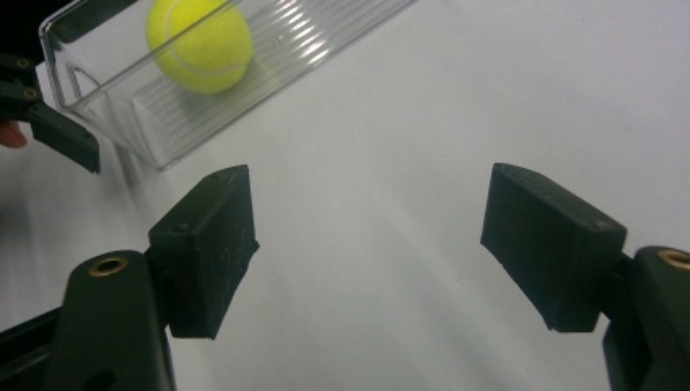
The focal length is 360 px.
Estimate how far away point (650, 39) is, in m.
0.20
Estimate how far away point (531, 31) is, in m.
0.23
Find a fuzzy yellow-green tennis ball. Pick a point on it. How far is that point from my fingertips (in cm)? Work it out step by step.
Where the fingertips would meet: at (372, 215), depth ≈ 11.2 cm
Fuzzy yellow-green tennis ball: at (204, 59), depth ≈ 22.3 cm
Ahead = object depth - fingertip depth = 22.3 - 11.2 = 11.1 cm
Right of the fingertips ≈ -9.8 cm
Down from the fingertips ≈ -9.2 cm
Straight-line distance = sqrt(ahead^2 + right^2 + down^2) = sqrt(11.1^2 + (-9.8)^2 + (-9.2)^2) = 17.4 cm
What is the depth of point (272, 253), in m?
0.20
